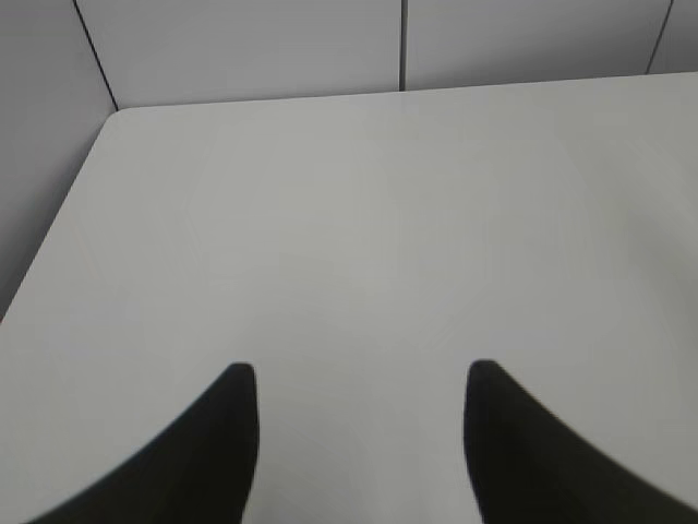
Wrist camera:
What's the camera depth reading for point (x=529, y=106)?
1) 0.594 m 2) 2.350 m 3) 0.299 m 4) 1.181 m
1
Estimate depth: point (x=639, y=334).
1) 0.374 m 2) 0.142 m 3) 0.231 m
1
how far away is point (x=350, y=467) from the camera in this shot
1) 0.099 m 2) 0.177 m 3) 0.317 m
3
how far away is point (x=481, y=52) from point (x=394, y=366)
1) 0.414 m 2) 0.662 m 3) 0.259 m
1
